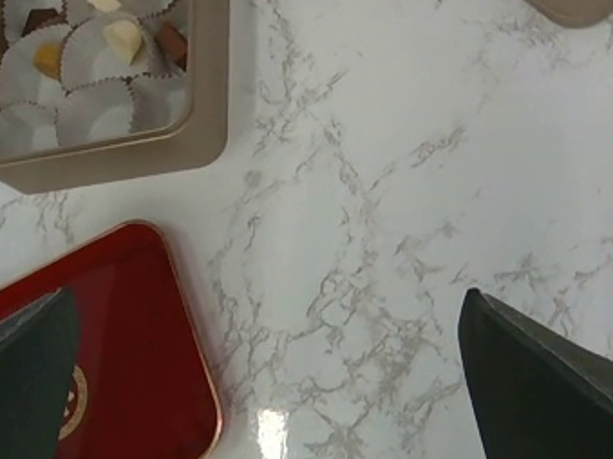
50 millimetres forward along the gripper axis — would that still leave it short of the red tray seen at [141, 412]? Return a boolean.

True

Tell me the sideways offset of the red tray relative to the end effector. No need to be exact. Say it as you would aloud.

Left eighty-one millimetres

